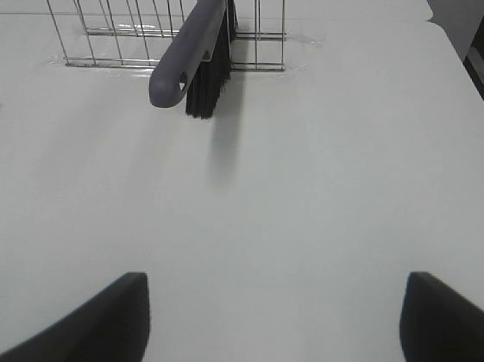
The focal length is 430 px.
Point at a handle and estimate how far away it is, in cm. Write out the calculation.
Position in the image: (192, 46)
Endpoints: (172, 42), (201, 60)
Apparent size = √((201 − 172)² + (60 − 42)²) = 34 px
Actual size ≈ 3.2 cm
Depth = focal length × actual size ÷ apparent size = 430 × 3.2 ÷ 34 = 40.5 cm
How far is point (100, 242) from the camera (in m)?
0.410
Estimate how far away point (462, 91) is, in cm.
58.1
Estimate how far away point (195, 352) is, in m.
0.345
